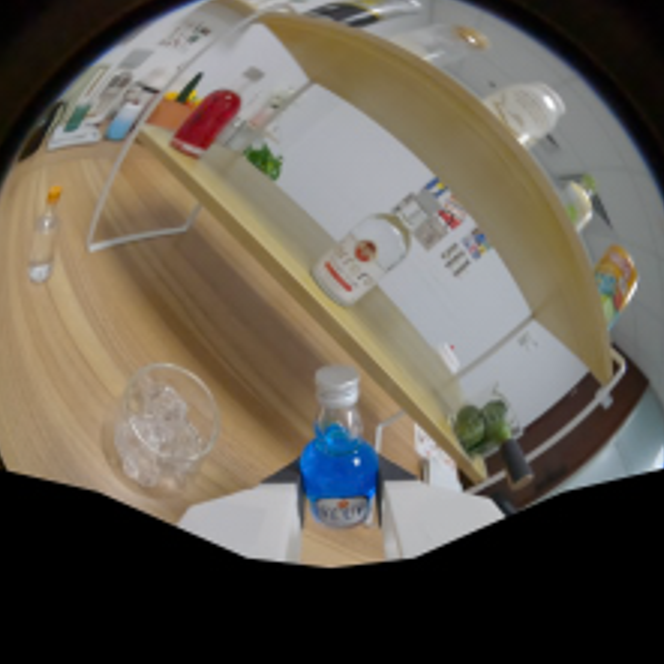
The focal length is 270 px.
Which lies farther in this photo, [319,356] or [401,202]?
[401,202]

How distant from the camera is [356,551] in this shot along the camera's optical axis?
0.725ft

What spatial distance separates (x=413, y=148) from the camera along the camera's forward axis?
9.80 inches

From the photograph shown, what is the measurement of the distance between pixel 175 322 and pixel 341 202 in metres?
1.838

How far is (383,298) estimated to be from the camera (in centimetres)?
30.8

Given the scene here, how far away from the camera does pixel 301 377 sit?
1.222 feet

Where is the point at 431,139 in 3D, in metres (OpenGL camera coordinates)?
(0.095, 0.184, -0.186)

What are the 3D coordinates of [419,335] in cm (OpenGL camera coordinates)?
(11.9, -0.4, -34.5)

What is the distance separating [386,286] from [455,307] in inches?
23.14

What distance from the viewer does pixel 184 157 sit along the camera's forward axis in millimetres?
150

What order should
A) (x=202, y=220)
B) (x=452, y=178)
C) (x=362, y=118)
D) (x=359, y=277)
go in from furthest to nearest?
(x=362, y=118), (x=202, y=220), (x=452, y=178), (x=359, y=277)

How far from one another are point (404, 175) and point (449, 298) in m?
1.012

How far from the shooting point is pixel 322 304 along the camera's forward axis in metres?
0.160

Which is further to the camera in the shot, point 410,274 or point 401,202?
point 410,274

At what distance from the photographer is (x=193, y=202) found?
44.5 cm

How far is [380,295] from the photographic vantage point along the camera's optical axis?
1.004ft

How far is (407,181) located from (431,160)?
1730 mm

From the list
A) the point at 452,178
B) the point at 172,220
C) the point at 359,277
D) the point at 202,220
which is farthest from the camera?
the point at 202,220

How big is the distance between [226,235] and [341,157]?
1.662 metres

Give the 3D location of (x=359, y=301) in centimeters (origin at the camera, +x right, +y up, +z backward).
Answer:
(2.3, 2.6, -22.3)

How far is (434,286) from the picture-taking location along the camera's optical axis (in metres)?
1.907

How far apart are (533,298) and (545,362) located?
2468mm

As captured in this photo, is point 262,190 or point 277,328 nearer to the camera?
point 262,190
